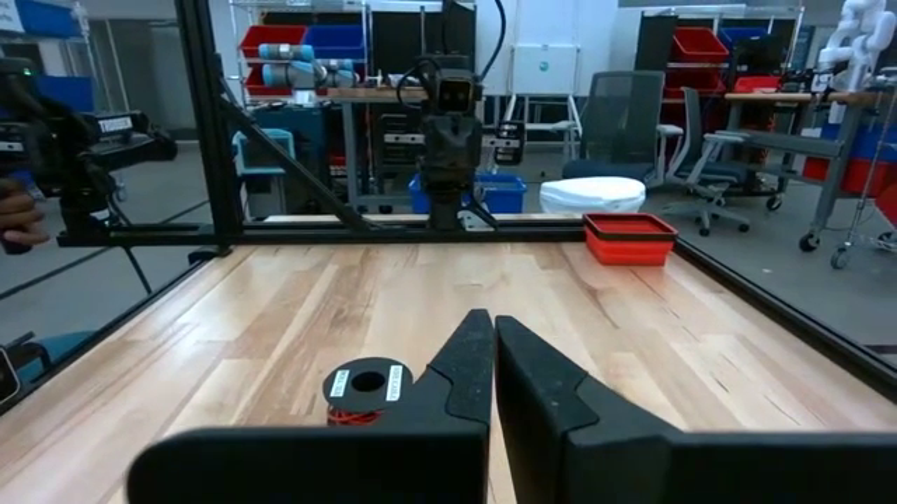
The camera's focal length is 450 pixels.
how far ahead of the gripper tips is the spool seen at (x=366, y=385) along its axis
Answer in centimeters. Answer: Around 19.3 centimeters.
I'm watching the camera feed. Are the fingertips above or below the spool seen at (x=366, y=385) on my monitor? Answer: Above.
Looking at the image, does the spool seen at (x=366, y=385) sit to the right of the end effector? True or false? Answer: False.
